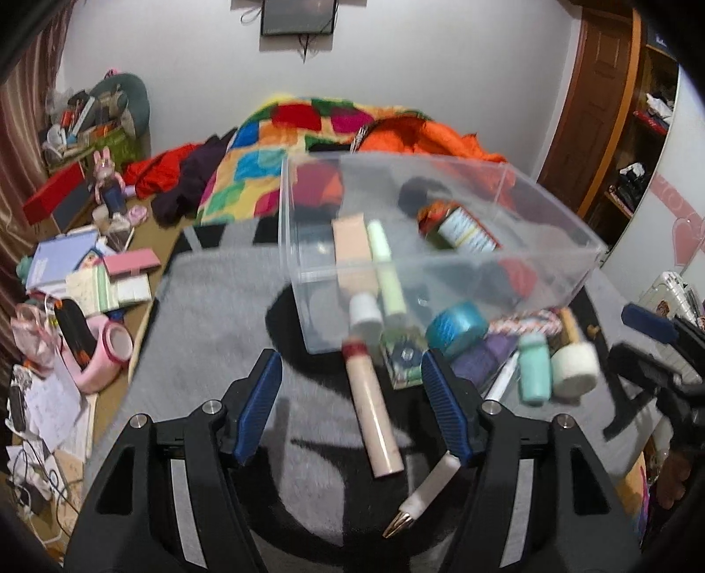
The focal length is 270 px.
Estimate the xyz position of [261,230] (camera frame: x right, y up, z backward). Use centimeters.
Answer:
(-9.2, 5.5, -26.1)

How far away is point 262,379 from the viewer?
91mm

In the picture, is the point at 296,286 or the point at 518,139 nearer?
the point at 296,286

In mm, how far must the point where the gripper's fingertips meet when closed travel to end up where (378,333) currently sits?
35

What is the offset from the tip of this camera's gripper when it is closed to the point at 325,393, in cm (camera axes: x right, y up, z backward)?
(-1.5, -2.7, -1.6)

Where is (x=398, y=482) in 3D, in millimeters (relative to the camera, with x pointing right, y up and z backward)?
(23, -101, -109)

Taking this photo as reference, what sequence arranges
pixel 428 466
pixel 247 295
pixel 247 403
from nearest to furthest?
1. pixel 247 403
2. pixel 428 466
3. pixel 247 295

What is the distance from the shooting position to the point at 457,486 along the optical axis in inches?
4.17

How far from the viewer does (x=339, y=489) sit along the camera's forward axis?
4.17 inches

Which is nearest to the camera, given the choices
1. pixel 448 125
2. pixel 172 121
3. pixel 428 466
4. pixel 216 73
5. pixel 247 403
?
pixel 247 403

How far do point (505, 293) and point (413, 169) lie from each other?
15.5cm

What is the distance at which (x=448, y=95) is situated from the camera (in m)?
1.427

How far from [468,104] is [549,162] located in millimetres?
964

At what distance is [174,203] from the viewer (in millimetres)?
646

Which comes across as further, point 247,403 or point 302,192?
point 302,192

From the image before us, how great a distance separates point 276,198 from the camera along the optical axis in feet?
1.552

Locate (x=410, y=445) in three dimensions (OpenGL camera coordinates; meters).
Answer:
(0.031, -0.086, -0.125)

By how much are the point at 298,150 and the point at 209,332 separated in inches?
23.10

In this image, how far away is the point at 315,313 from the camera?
139 mm

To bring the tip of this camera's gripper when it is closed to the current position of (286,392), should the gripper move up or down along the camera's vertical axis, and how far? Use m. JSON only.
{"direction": "down", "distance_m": 0.027}

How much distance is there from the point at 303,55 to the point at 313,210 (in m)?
1.538

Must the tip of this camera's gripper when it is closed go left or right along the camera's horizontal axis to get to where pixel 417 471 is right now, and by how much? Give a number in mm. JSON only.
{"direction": "right", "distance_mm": 34}

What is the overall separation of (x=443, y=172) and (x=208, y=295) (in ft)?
0.832

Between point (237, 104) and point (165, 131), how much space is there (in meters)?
0.526

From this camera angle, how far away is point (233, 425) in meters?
0.067

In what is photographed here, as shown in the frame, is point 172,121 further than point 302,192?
Yes

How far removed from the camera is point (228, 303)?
18.5cm
